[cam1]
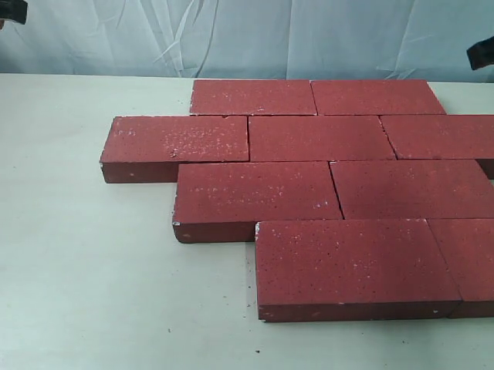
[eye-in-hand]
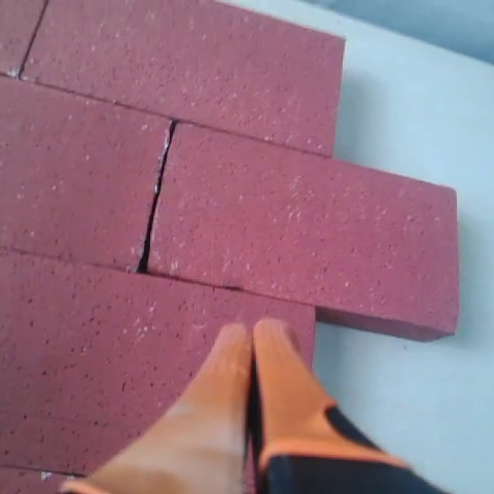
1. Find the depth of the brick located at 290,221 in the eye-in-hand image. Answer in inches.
14.7 inches
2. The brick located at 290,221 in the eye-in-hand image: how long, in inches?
9.2 inches
